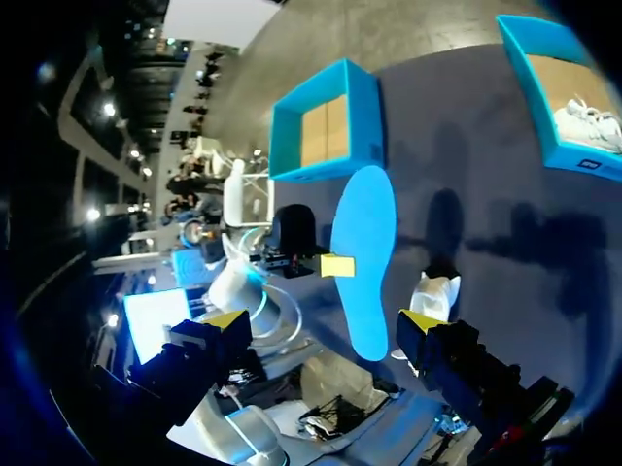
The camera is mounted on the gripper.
Prompt: Depth to pixel column 362, row 251, please.
Response: About 0.227 metres

Prompt: Roughly how far is pixel column 459, row 95 from pixel column 161, row 247 in the actual scene?
Response: About 6.668 metres

Prompt: What distance is pixel column 427, row 170 from the camera at?
Response: About 0.415 metres

Prompt: Depth of pixel column 161, row 247 from the viewer?
Response: About 4.594 metres

